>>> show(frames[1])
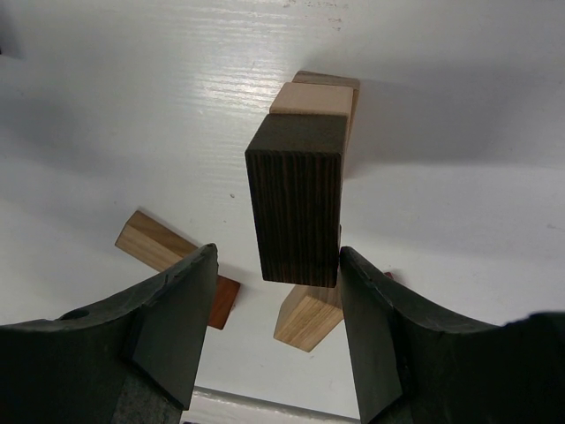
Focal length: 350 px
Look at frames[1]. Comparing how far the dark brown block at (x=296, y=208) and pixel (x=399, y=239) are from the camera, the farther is pixel (x=399, y=239).
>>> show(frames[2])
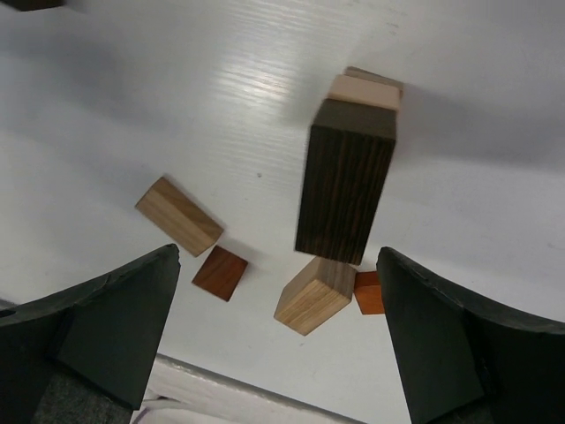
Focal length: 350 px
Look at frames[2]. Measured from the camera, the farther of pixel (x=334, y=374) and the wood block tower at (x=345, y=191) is pixel (x=334, y=374).
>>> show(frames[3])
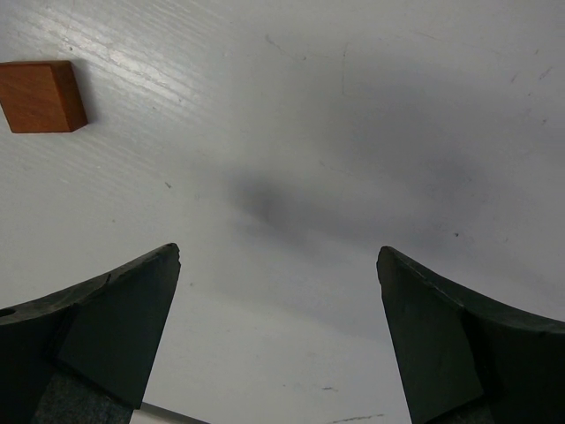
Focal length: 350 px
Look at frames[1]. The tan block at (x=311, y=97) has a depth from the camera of 133 mm.
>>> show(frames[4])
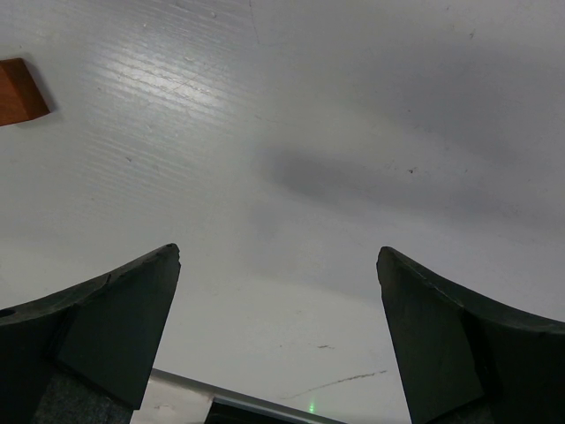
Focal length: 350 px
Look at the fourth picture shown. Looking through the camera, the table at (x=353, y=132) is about 186 mm away.
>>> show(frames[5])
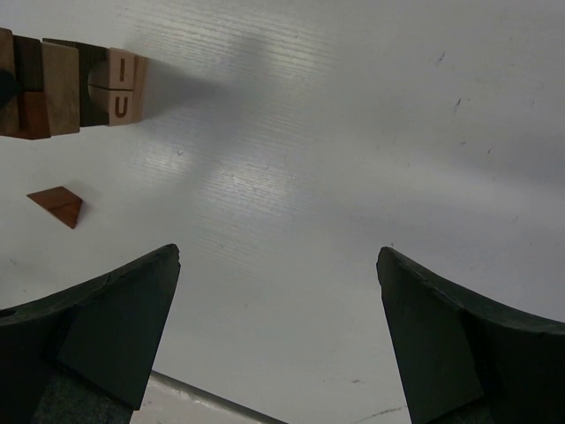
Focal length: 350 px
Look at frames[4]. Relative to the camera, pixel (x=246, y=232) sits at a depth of 224 mm.
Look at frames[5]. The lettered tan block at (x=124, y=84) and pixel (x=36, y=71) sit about 83 mm from each other.
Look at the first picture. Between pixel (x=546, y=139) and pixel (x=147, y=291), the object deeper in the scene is pixel (x=546, y=139).
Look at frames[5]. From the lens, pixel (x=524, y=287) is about 285 mm away.
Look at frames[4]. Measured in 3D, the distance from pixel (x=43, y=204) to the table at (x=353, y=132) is 205 mm.
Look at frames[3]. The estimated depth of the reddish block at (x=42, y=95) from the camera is 152 mm.
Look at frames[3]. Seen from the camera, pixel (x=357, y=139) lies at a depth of 173 mm.
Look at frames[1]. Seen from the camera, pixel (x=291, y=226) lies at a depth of 120 mm.
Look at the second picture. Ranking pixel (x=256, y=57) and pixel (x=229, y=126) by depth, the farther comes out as pixel (x=229, y=126).
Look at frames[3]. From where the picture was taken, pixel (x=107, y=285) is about 96 mm away.
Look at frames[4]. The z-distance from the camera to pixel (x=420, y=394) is 99 mm.
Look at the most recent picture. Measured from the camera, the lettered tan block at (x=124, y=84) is 293 mm away.
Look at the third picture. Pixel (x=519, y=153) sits 175 mm from the camera.
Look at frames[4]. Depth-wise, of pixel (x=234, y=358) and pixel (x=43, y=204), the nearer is pixel (x=43, y=204).
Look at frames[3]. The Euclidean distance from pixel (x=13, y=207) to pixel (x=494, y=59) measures 261 mm.
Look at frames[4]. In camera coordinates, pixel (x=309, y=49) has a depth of 167 mm.
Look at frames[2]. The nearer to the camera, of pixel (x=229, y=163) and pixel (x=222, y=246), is pixel (x=229, y=163).
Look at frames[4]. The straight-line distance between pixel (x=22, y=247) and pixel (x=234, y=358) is 181 mm.
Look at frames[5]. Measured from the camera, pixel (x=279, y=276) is 341 mm away.
